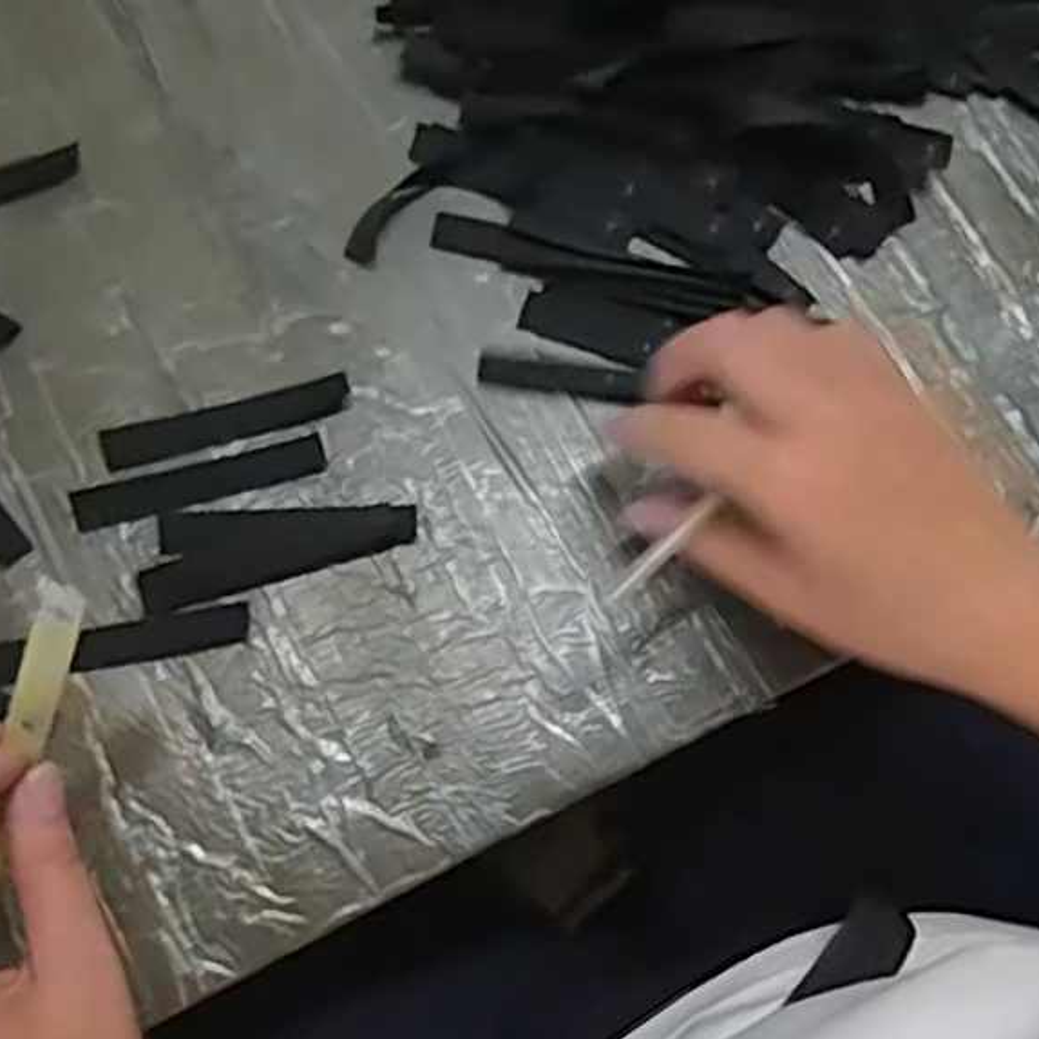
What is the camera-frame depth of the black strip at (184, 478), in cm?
42.1
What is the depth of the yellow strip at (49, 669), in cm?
32.8
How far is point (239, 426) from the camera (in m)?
0.425
